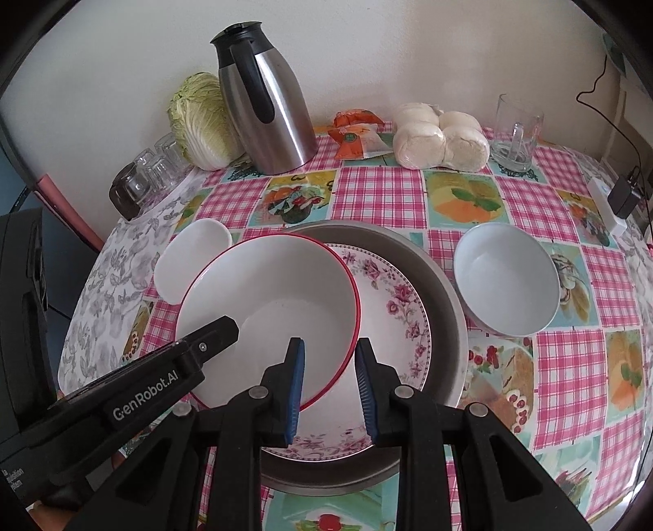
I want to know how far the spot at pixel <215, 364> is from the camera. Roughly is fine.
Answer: approximately 0.15 meters
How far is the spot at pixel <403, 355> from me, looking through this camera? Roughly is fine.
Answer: approximately 0.18 meters
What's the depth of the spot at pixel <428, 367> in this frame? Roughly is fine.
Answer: approximately 0.15 meters
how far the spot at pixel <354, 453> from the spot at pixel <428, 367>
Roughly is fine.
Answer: approximately 0.08 meters
